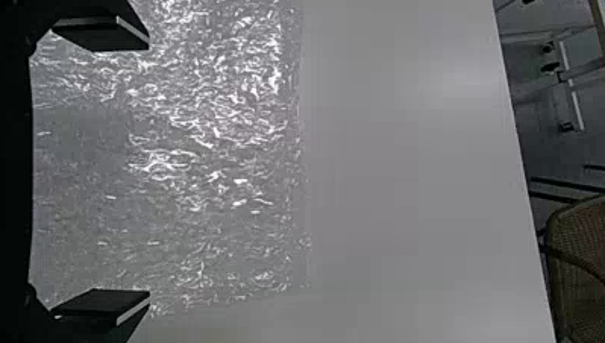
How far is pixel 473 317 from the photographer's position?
0.316m

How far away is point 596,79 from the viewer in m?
1.872

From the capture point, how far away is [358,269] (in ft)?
0.902

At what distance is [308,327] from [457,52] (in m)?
0.308

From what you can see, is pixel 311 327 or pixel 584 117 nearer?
pixel 311 327

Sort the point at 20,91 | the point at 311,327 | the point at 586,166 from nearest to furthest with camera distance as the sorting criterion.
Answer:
1. the point at 20,91
2. the point at 311,327
3. the point at 586,166

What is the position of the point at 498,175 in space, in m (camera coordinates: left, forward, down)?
(-0.210, 0.348, 0.004)

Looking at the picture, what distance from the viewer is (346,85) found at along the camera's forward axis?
0.958 feet

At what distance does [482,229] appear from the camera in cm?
33.2

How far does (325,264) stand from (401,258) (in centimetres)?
7.6

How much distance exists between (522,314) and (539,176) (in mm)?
1610

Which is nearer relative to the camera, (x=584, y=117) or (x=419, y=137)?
(x=419, y=137)

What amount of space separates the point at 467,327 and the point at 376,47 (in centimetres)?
28.1

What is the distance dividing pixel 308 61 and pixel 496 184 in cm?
23.8

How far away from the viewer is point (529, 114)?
1.643 m

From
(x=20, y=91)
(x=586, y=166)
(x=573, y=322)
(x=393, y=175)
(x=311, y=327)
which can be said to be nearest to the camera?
(x=20, y=91)

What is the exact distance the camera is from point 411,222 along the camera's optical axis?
301 mm

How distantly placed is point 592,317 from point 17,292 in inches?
55.08

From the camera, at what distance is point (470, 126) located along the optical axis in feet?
1.119

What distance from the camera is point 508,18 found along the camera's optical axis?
67.32 inches

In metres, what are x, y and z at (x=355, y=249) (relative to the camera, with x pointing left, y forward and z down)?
(-0.045, 0.276, 0.066)

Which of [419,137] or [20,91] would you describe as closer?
[20,91]

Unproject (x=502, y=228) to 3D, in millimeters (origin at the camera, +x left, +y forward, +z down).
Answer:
(-211, 342, 60)
